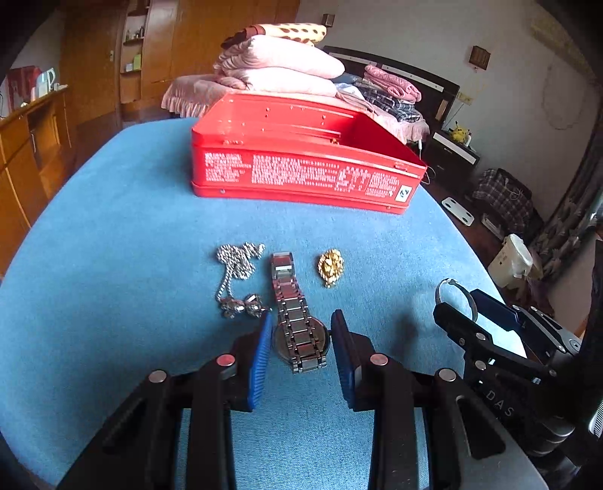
Q: Along the viewing direction, how far away is the open red tin box @ (x=302, y=158)?
A: 192 millimetres
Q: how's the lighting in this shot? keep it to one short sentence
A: the table is brightly lit while parts of the room behind it are darker.
Q: Tell me the distance between the steel watch @ (x=296, y=320) and the gold brooch @ (x=331, y=267).
A: 67 millimetres
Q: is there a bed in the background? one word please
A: yes
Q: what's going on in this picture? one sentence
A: a black gripper is reaching toward a metal watch on a blue-covered table, with a silver chain, a gold ornament and an open red box nearby and a bedroom behind.
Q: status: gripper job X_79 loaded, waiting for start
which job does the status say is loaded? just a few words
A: job X_79
